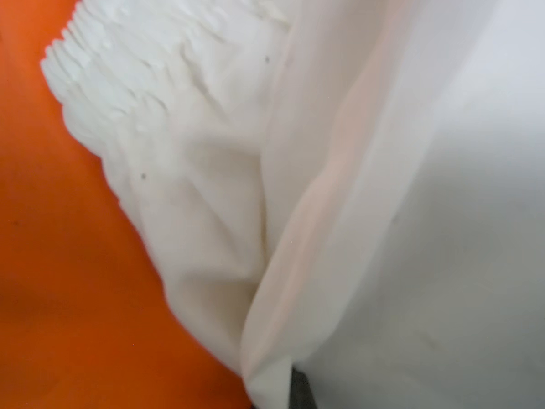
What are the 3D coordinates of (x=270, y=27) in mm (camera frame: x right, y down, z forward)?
(0, -41, 78)

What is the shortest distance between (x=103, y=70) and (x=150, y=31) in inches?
0.68

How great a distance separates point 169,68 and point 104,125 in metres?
0.025

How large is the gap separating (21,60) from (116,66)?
42 mm

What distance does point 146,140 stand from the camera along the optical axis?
88 millimetres

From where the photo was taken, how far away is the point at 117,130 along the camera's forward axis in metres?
0.089

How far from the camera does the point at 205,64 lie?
83 millimetres

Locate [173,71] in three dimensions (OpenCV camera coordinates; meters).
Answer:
(-0.026, -0.033, 0.084)

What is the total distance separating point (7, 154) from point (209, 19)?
0.079 metres

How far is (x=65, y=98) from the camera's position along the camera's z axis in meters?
0.093

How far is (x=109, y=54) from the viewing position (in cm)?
8.7

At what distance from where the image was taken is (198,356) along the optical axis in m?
0.107

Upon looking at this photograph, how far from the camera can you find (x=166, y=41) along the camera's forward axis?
8.4cm

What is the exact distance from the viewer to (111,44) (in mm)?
87

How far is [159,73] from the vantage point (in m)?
0.085

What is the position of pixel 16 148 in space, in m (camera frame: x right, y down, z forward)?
(-0.083, -0.017, 0.101)
